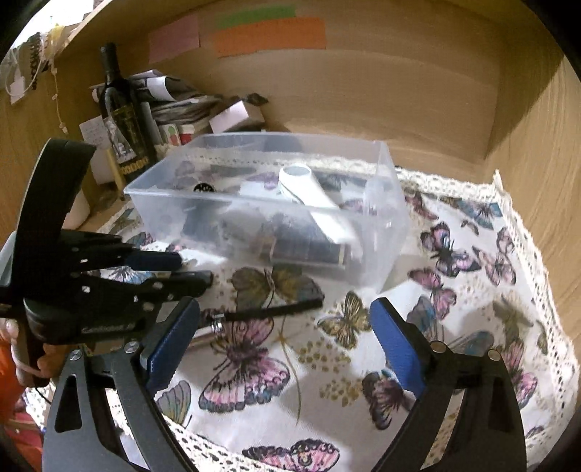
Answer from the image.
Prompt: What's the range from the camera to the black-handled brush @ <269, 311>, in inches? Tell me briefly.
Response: The black-handled brush @ <269, 311> is at a depth of 6.6 inches.

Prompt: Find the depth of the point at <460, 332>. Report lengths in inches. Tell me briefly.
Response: The point at <460, 332> lies at roughly 5.1 inches from the camera.

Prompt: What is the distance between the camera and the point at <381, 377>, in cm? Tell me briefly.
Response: Looking through the camera, the point at <381, 377> is about 12.2 centimetres away.

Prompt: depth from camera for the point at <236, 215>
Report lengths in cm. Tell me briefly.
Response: The range from the camera to the point at <236, 215> is 16.5 centimetres.

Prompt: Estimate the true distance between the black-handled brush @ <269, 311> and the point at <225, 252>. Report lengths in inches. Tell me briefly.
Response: Going straight from the black-handled brush @ <269, 311> to the point at <225, 252> covers 2.8 inches.

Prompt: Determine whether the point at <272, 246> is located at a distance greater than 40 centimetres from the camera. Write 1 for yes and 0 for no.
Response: 0

